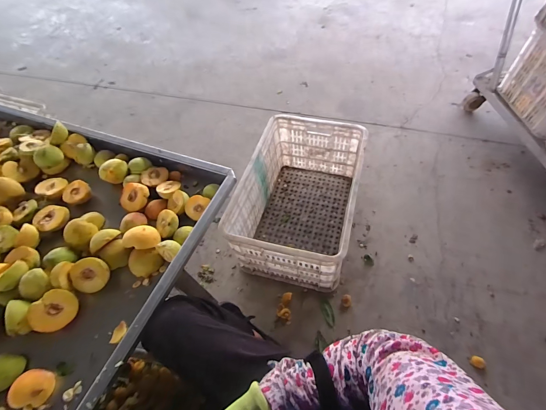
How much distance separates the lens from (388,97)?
150.1 centimetres

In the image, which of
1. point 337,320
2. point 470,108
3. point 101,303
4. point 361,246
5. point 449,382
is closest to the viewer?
point 449,382

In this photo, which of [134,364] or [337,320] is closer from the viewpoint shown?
[134,364]

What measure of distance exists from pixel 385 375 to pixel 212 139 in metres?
1.321

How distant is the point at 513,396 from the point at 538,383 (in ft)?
0.279

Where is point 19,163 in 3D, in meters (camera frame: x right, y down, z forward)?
(-0.627, -0.105, 0.763)

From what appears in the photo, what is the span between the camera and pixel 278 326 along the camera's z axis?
0.907 meters

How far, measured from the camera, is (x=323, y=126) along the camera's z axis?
3.336 ft

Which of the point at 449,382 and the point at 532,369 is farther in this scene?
the point at 532,369

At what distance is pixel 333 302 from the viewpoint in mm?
911

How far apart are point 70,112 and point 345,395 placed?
201.2cm

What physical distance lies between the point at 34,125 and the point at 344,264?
103.7 cm

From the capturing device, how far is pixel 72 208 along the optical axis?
0.738 meters

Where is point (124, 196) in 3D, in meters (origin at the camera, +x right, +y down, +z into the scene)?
(-0.346, -0.021, 0.701)

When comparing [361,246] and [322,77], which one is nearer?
[361,246]

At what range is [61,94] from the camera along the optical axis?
1682 millimetres

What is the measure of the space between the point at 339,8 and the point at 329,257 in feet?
7.243

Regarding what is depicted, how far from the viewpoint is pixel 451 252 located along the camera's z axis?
96.6cm

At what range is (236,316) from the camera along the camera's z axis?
603 millimetres

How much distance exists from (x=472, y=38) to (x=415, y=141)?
1.050 m

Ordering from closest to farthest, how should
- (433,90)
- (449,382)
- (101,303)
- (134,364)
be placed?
(449,382)
(101,303)
(134,364)
(433,90)

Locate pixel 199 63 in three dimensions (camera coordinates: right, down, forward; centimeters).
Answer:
(-46.8, -92.0, 186.5)

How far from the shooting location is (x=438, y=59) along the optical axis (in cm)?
164.5
